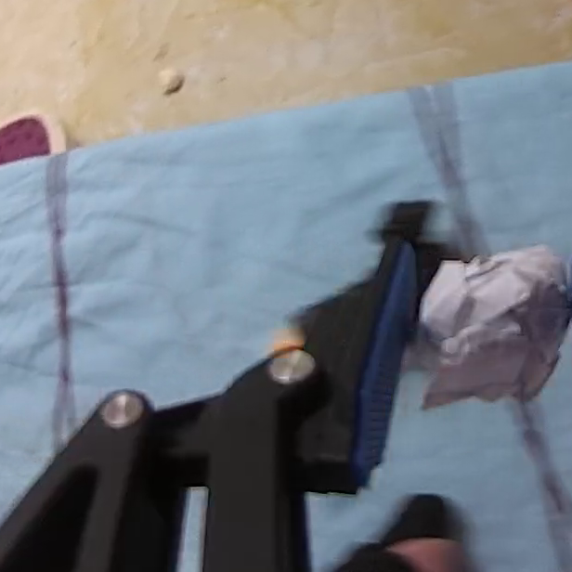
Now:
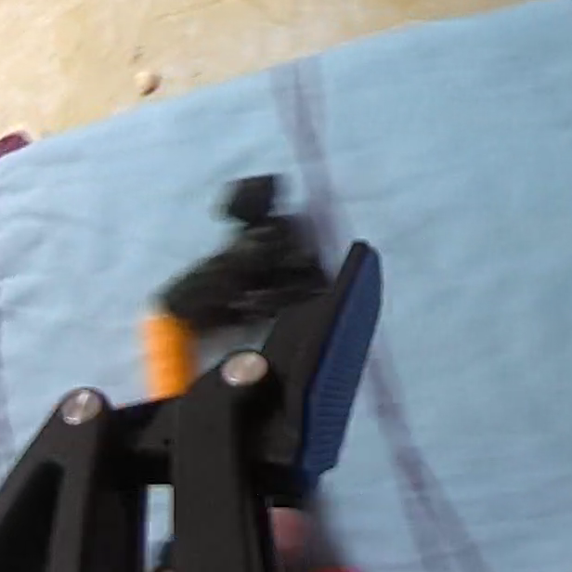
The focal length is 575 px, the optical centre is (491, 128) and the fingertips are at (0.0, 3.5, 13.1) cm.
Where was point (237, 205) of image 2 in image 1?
[387, 228]
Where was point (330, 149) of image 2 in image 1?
[471, 178]
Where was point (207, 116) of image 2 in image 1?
[335, 132]
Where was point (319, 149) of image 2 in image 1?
[462, 177]
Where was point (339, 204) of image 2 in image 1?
[480, 233]
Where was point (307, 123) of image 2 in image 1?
[448, 151]
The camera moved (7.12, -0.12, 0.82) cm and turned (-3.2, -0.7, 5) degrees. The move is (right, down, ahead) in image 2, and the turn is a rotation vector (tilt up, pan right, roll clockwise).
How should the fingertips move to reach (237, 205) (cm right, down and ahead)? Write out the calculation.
In image 1: (387, 228)
Lens distortion: too large to triangulate
Depth by eye ≈ 21.5 cm
Right of the camera ≈ -10.3 cm
Down from the camera ≈ 3.1 cm
From the fingertips = (right, down, depth) − fingertips = (-10.3, 3.1, 21.5) − (0.0, 3.5, 13.1) = (-10.3, -0.4, 8.4) cm
If I closed now, would that point be between the fingertips? no
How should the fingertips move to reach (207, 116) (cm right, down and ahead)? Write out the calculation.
In image 1: (335, 132)
Lens distortion: too large to triangulate
Depth by eye ≈ 26.4 cm
Right of the camera ≈ -14.3 cm
Down from the camera ≈ -0.6 cm
From the fingertips = (right, down, depth) − fingertips = (-14.3, -0.6, 26.4) − (0.0, 3.5, 13.1) = (-14.3, -4.1, 13.3) cm
If I closed now, would that point be between the fingertips? no
